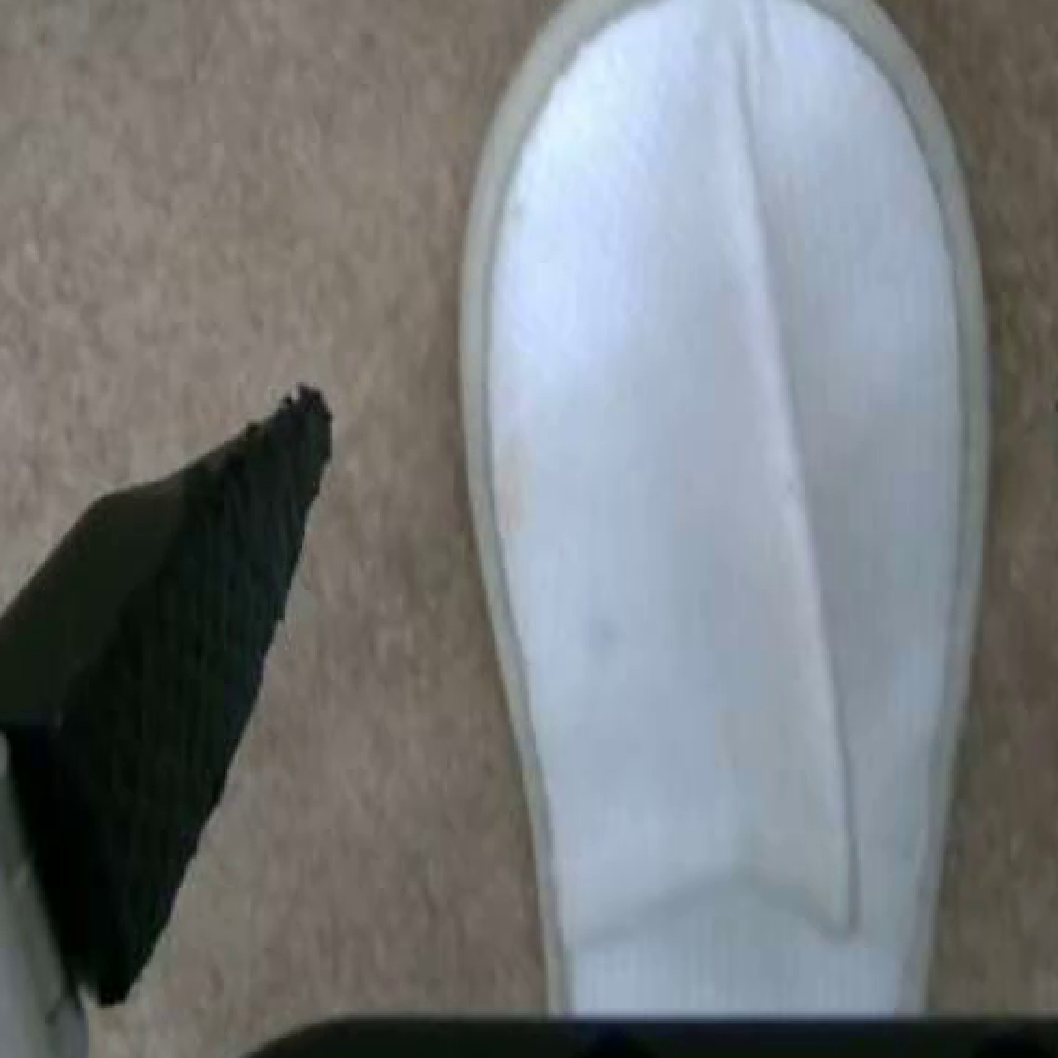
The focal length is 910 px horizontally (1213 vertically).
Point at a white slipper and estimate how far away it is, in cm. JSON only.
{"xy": [729, 500], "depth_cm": 17.3}
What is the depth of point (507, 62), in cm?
20.1
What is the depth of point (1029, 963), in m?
0.226
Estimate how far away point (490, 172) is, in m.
0.186
